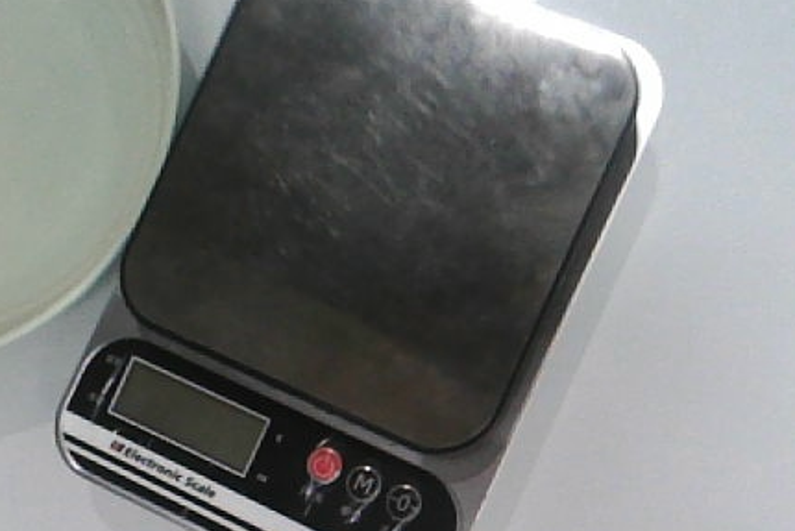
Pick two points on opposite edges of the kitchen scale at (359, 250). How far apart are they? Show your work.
Actual span ≈ 13.9 cm
Opposite edges: (160, 176), (546, 350)
Span in the image = √((546 - 160)² + (350 - 176)²) = 423 px
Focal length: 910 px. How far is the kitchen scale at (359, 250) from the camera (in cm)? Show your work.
Depth = focal length · actual span / span in the image = 910 · 13.9 / 423 = 29.9 cm
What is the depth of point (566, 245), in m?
0.280
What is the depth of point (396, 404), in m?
0.282
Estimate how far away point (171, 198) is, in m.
0.301
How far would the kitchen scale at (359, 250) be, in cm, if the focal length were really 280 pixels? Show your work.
Depth = focal length · actual span / span in the image = 280 · 13.9 / 423 = 9.2 cm
